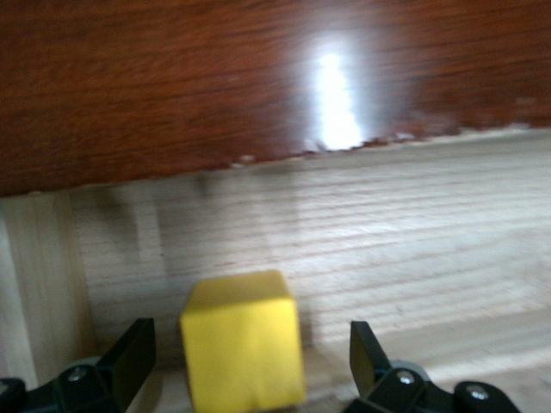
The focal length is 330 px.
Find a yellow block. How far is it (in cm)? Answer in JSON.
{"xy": [239, 318], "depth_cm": 14.6}
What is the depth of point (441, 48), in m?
0.093
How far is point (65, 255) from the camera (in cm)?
16.3
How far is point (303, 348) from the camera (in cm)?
19.7
